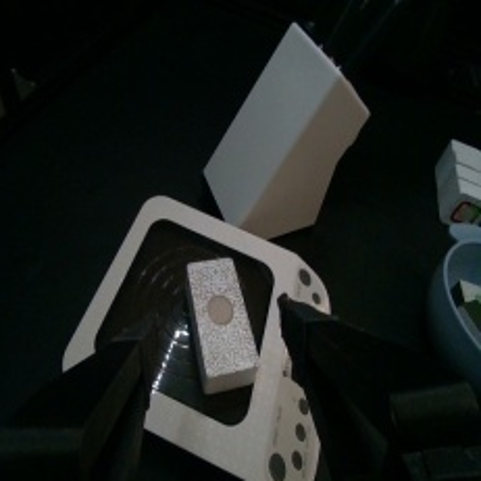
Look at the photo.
Looking at the tall white box, how wide is it? A rough figure will do. Tell me briefly.
Answer: A gripper closing on the tall white box needs an opening of about 9 centimeters.
